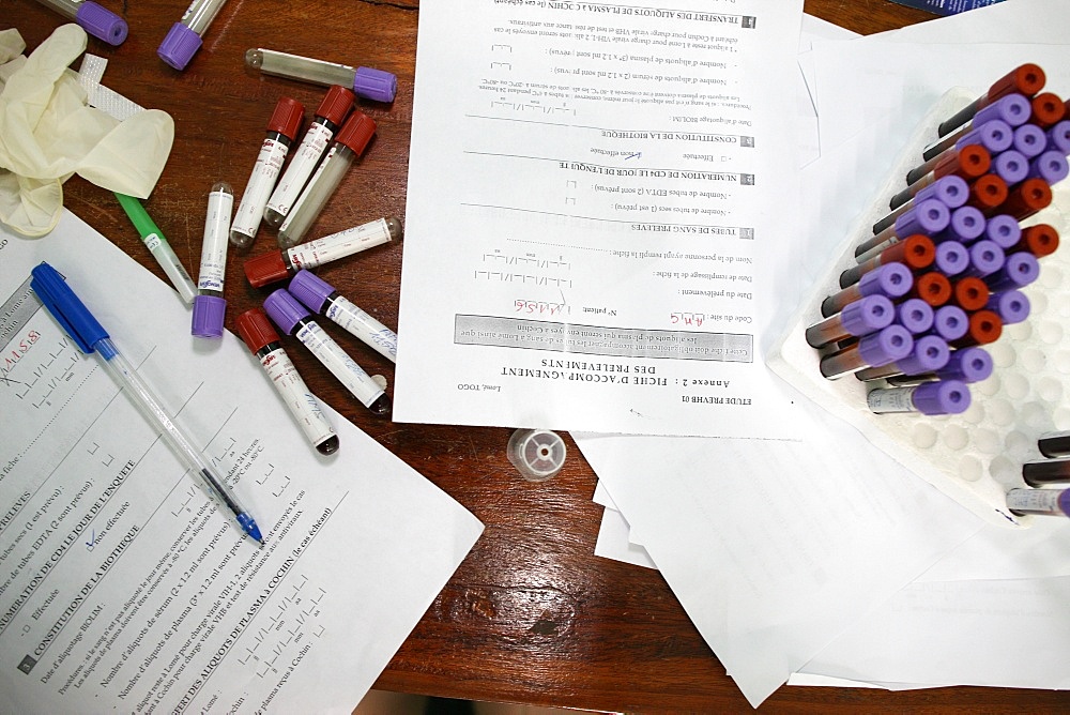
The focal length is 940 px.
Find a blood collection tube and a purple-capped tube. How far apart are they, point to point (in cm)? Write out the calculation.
Blood collection tube: at (320, 250), depth ≈ 43.6 cm
Purple-capped tube: at (325, 350), depth ≈ 43.1 cm
Offset across the image ≈ 4.7 cm
Depth offset = 43.6 − 43.1 = 0.5 cm
Distance = √(offset across the image² + depth offset²) = √(4.7² + 0.5²) = 4.7 cm
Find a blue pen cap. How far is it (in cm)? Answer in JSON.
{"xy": [66, 307], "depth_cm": 42.4}
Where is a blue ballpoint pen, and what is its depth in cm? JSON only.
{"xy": [128, 381], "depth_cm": 42.9}
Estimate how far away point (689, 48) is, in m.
0.468
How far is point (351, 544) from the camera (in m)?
0.432
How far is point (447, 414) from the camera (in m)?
0.436
